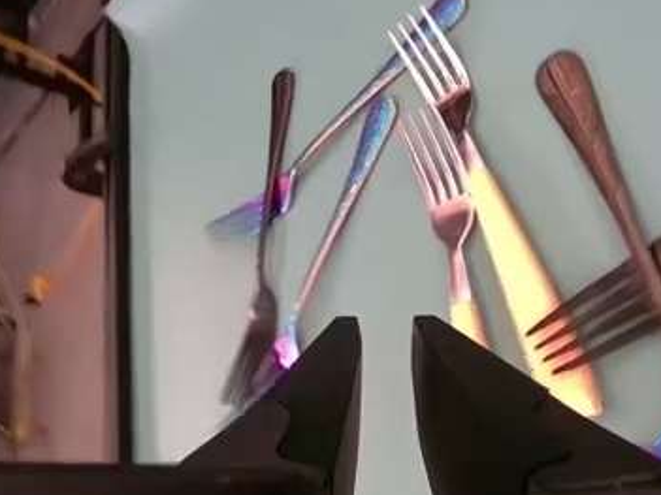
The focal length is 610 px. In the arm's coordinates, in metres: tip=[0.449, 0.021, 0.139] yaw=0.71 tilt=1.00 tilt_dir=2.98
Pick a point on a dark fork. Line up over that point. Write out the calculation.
Dark fork: pixel (611, 315)
Spot straight below the gripper: (658, 394)
Gap right in the picture ≈ -0.009 m
Gap up in the picture ≈ 0.028 m
Picture right, in the arm's axes = (cos(yaw), sin(yaw)) = (cos(0.71), sin(0.71)) = (0.758, 0.652)
Picture up, in the arm's axes = (-sin(yaw), cos(yaw)) = (-0.652, 0.758)
Move = gap right · picture right + gap up · picture up = -0.009 · (0.758, 0.652) + 0.028 · (-0.652, 0.758) = (-0.025, 0.015) m
Goal = tip + move = (0.449, 0.021) + (-0.025, 0.015) = (0.424, 0.036) m
Length of the move = √((-0.025)² + 0.015²) = 0.029 m
Lined up already (within 0.02 m)? 0.029 ≥ 0.02, so no
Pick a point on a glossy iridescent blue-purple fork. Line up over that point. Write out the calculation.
Glossy iridescent blue-purple fork: pixel (238, 224)
Spot straight below the gripper: (658, 394)
Gap right in the picture ≈ -0.226 m
Gap up in the picture ≈ 0.120 m
Picture right, in the arm's axes = (cos(yaw), sin(yaw)) = (cos(0.71), sin(0.71)) = (0.758, 0.652)
Picture up, in the arm's axes = (-sin(yaw), cos(yaw)) = (-0.652, 0.758)
Move = gap right · picture right + gap up · picture up = -0.226 · (0.758, 0.652) + 0.120 · (-0.652, 0.758) = (-0.250, -0.056) m
Goal = tip + move = (0.449, 0.021) + (-0.250, -0.056) = (0.199, -0.035) m
Length of the move = √((-0.250)² + (-0.056)²) = 0.256 m
Lined up already (within 0.02 m)? 0.256 ≥ 0.02, so no
